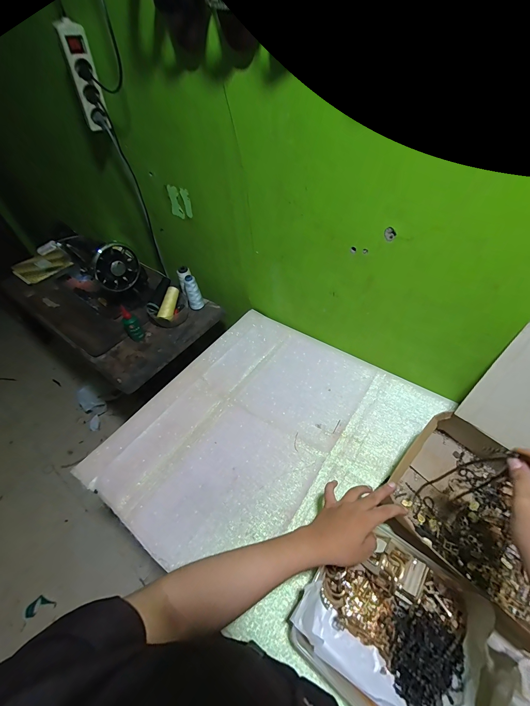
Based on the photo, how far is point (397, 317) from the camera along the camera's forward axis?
0.606 metres

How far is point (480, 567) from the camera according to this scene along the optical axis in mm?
436

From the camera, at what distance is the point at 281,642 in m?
0.427

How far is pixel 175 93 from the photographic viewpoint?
565 millimetres

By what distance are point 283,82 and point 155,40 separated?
26.1 centimetres

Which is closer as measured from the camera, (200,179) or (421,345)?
(421,345)

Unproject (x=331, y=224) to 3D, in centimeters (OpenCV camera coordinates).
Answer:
(12.8, -24.6, 55.1)

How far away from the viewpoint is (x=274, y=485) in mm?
567

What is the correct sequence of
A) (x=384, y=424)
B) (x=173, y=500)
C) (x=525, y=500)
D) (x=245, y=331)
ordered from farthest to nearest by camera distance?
(x=245, y=331) > (x=384, y=424) > (x=173, y=500) > (x=525, y=500)

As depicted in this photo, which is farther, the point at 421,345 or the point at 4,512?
the point at 4,512

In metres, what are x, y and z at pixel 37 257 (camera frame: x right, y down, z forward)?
(-0.816, -0.342, 1.034)

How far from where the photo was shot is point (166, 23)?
0.462 meters

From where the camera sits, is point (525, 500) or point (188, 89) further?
point (188, 89)

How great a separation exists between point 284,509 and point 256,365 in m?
0.347

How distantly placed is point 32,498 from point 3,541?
0.531 feet

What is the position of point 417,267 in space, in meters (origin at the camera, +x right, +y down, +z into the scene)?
(0.273, -0.153, 0.516)

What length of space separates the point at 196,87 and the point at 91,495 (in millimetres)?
1479

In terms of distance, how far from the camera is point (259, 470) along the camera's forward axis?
58.9cm

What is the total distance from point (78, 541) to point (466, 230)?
161.8cm

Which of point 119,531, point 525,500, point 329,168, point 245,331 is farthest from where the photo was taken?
point 119,531

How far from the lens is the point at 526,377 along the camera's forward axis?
1.496 ft

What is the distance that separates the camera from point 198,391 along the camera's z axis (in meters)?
0.720

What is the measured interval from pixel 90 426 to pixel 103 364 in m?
0.915
